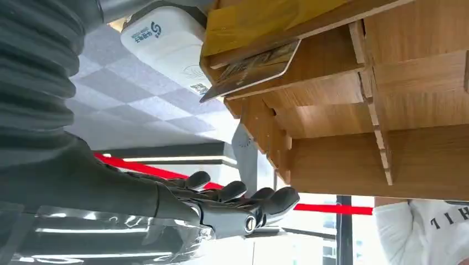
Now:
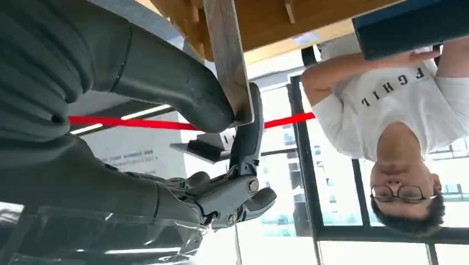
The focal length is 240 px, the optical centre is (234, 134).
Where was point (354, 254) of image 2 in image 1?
out of view
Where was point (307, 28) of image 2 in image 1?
[395, 187]
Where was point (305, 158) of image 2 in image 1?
[344, 249]
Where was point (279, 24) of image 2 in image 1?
[361, 170]
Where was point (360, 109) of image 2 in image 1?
[429, 229]
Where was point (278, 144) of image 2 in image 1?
[316, 225]
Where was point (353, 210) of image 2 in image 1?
out of view
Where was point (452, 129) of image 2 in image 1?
out of view
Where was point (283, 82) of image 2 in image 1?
hidden
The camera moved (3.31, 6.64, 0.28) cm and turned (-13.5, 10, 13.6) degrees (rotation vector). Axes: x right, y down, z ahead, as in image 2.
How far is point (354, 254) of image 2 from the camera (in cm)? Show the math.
Match in image 1: out of view, so can't triangulate
Depth by eye ~ 325.6 cm
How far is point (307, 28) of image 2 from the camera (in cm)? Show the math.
Match in image 1: (395, 187)
Lens distortion: small
Without the rotation = (395, 187) rotated by (13.5, -10, -13.6) degrees = (340, 97)
Shift in y = 97 - 28 = 69 px
Pixels from centre = 97 - 134 = -37 px
Depth = (focal length * move down - pixels from centre * move ahead) / shift = (240 * 6.64 - (-37) * 0.28) / 69 = (1593.6 - (-10.36)) / 69 = 1603.96 / 69 = 23.2 cm
